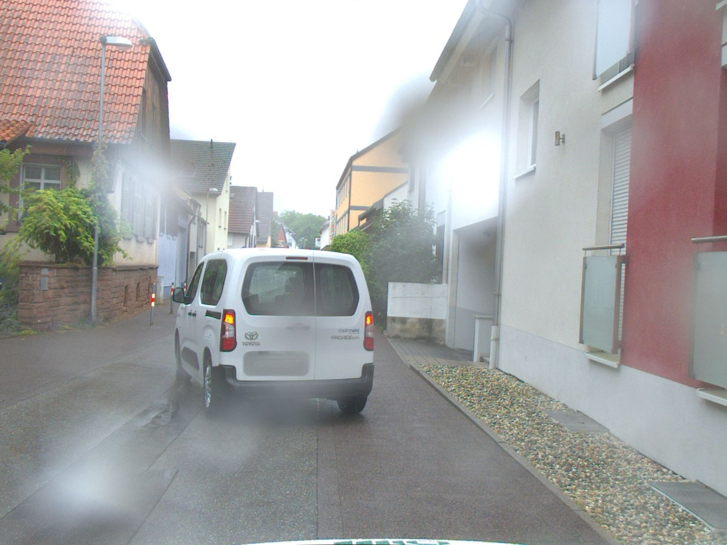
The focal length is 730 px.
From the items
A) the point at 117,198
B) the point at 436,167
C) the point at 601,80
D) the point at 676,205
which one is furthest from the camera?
the point at 436,167

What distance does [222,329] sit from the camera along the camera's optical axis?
730 cm

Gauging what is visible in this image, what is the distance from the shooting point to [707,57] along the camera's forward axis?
604 cm

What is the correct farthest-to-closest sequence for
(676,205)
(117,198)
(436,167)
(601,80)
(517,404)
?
1. (436,167)
2. (117,198)
3. (517,404)
4. (601,80)
5. (676,205)

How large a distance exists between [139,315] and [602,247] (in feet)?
54.3

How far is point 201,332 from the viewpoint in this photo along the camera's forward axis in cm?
735

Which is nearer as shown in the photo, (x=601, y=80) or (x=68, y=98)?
(x=601, y=80)

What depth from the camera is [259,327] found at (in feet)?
24.0

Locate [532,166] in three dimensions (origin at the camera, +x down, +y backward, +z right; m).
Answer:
(-1.65, -12.04, 2.76)

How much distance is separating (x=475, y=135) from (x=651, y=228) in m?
9.67

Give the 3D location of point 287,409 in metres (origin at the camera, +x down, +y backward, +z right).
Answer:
(1.44, -8.07, -0.83)

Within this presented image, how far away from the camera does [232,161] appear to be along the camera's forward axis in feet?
186

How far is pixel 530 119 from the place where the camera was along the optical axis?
12.1 meters

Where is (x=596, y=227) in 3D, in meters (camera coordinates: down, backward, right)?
(-0.49, -8.41, 2.66)

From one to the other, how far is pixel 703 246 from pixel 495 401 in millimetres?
3798

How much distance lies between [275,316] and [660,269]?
12.1 feet

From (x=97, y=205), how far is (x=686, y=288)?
13.8 m

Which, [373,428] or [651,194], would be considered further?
[373,428]

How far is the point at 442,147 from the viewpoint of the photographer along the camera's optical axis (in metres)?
21.5

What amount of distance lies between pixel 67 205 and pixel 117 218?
6.64 feet

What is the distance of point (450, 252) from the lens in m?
18.9

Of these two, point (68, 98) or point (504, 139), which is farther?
point (68, 98)

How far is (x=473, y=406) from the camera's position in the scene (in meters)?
8.71
